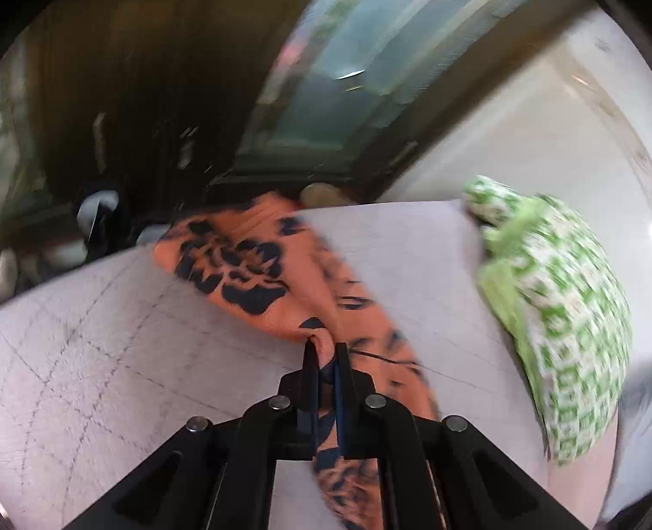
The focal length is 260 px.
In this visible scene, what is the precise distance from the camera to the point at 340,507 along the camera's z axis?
0.11 meters

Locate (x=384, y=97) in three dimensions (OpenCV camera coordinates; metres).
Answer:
(0.139, -0.400, 0.525)

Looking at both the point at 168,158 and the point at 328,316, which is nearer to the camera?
the point at 328,316

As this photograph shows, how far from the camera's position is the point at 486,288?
0.28 metres

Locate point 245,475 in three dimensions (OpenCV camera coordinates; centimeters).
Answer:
(-1.7, 4.5, 4.1)

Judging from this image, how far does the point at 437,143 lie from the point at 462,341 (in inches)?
28.89

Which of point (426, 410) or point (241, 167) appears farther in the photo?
point (241, 167)

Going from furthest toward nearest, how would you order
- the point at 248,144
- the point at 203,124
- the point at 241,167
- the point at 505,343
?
the point at 241,167
the point at 248,144
the point at 203,124
the point at 505,343

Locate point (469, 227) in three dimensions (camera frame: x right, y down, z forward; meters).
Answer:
(0.261, -0.072, 0.425)

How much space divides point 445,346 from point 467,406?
0.258 ft

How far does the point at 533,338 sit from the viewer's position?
0.24 m

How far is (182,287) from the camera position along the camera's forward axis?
0.476ft

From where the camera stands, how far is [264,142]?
0.53m

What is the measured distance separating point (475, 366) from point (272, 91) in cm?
54.7

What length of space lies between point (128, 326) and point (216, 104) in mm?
415

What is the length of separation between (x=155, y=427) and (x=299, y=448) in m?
0.10

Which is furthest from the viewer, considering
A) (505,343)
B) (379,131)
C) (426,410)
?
(379,131)

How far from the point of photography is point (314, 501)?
11.7cm

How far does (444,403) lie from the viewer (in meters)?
0.21

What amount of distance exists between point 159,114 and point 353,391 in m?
0.48

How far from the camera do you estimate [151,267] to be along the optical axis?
14.0cm

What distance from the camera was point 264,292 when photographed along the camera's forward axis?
5.72 inches

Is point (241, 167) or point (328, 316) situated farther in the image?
point (241, 167)
